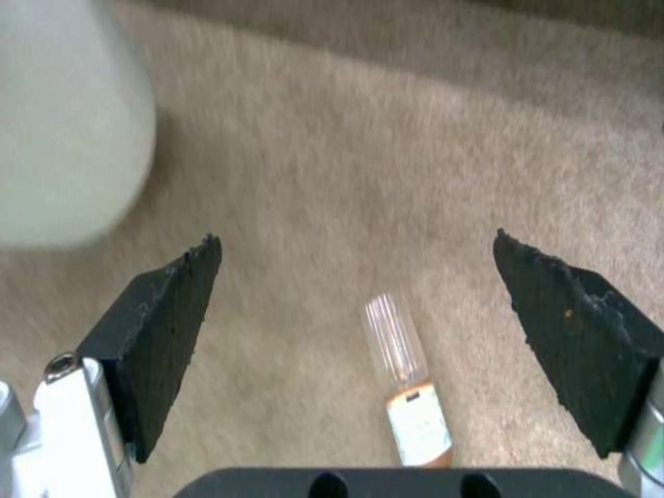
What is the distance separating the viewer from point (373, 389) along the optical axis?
1.287 feet

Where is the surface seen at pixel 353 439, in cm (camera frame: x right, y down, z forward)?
(2.9, 16.6, 38.0)

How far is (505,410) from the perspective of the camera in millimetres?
378

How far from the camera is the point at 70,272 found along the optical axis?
0.44 m

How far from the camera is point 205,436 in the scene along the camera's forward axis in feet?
1.27

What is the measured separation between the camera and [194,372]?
0.40m

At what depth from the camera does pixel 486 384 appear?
386 millimetres

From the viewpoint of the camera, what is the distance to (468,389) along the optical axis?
38.5 cm

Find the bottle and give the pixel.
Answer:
(407, 387)

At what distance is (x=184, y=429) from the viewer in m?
0.39
